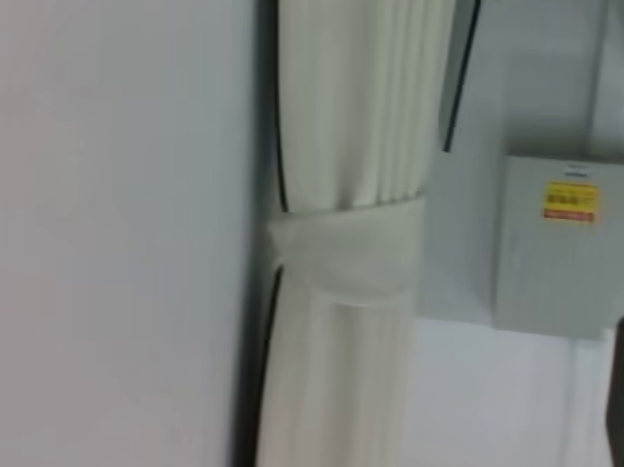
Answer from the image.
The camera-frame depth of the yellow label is 2.87 m.
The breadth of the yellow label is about 0.19 m.
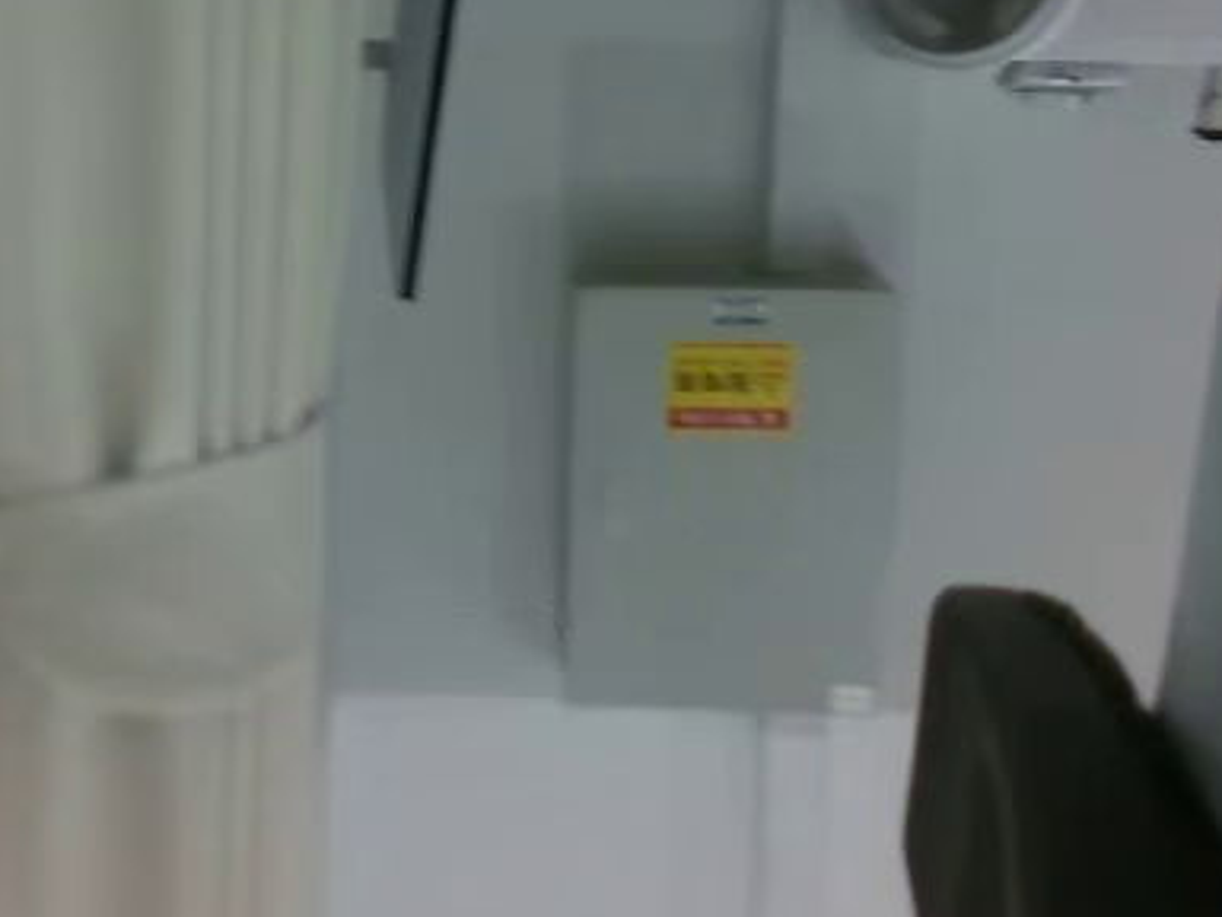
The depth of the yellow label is 2.88 m.
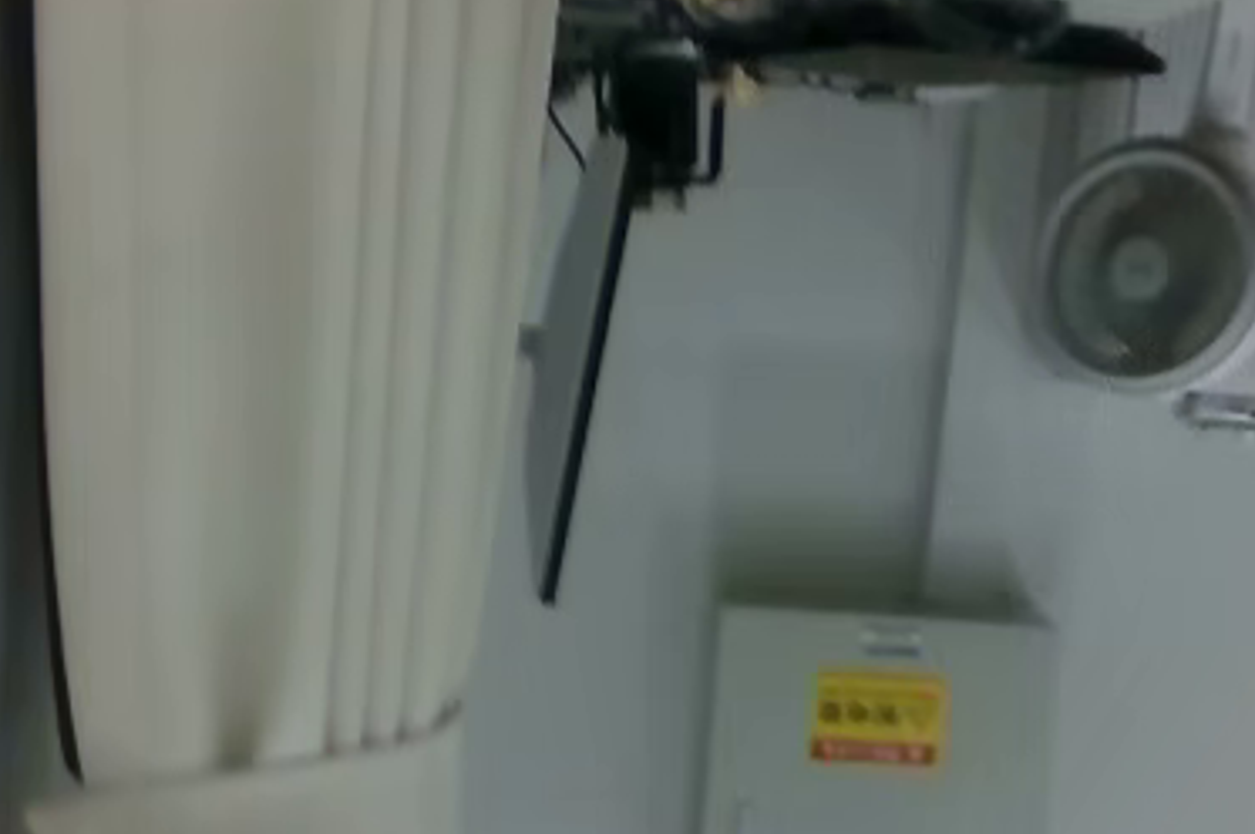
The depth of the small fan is 2.49 m.
